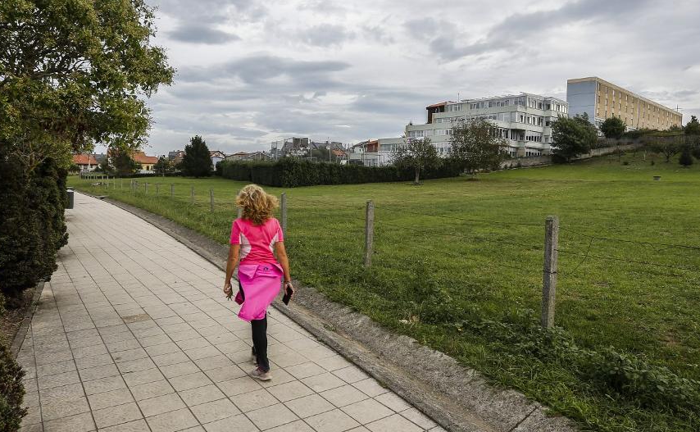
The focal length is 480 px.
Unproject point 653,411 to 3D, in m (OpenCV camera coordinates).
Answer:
(2.27, 1.46, 3.54)

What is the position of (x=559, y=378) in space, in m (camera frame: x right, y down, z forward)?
(1.81, 1.40, 4.12)

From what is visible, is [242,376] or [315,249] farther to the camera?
[315,249]

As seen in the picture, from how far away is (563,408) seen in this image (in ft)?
12.0

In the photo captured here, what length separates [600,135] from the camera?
75254mm

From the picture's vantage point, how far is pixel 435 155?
4926cm

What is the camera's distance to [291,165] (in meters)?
45.3

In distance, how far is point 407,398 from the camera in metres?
4.17

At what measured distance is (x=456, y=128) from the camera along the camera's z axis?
50982 millimetres

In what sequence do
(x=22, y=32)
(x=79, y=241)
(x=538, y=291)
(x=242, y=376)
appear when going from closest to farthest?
(x=242, y=376)
(x=22, y=32)
(x=538, y=291)
(x=79, y=241)

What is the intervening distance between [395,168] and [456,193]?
20274 mm

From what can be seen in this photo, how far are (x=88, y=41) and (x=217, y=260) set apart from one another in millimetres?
5313

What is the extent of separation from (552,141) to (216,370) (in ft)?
229

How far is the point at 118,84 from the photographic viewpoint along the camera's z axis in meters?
6.14

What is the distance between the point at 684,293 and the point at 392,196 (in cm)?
2602

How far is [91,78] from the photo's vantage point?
20.1 ft

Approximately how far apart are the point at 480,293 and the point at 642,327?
6.57ft

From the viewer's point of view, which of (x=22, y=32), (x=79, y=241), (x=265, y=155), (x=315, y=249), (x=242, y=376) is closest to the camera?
(x=242, y=376)

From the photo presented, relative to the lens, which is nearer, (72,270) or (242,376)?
(242,376)

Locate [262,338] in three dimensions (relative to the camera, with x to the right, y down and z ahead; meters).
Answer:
(-0.82, 1.16, 4.55)

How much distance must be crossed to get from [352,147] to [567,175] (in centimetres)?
3439

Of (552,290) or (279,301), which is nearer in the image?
(552,290)

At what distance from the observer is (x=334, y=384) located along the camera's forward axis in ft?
14.7
